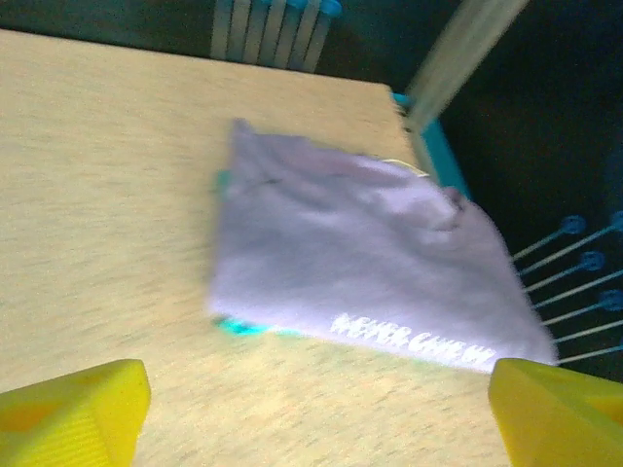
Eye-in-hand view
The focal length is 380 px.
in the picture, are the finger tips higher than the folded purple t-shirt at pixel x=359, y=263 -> no
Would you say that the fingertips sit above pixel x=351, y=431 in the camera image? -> yes
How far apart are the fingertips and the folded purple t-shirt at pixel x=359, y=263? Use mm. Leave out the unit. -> 170
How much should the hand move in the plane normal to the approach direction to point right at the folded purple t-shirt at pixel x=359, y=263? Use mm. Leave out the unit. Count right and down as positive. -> 30, 58
